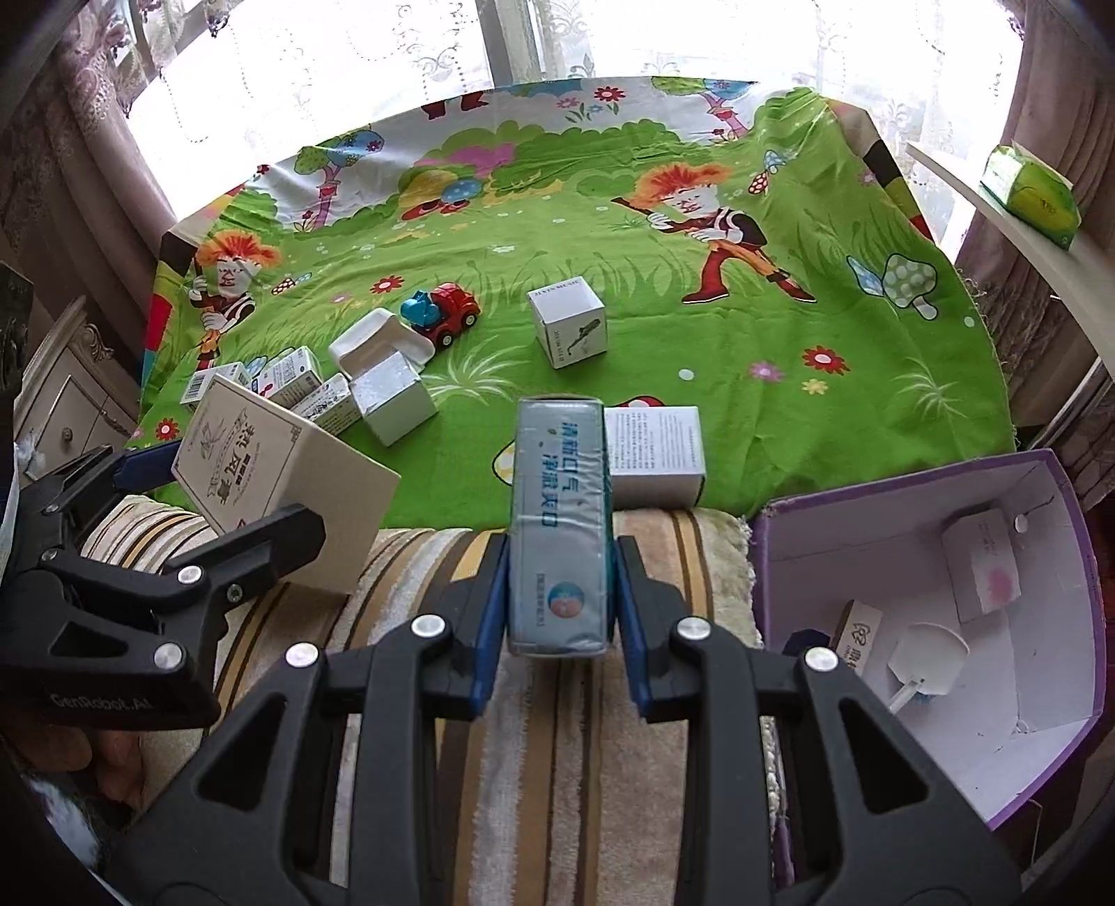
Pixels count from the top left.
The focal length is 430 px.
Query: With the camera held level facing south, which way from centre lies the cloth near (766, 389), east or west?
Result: west
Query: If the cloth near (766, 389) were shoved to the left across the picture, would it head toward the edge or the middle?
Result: the middle
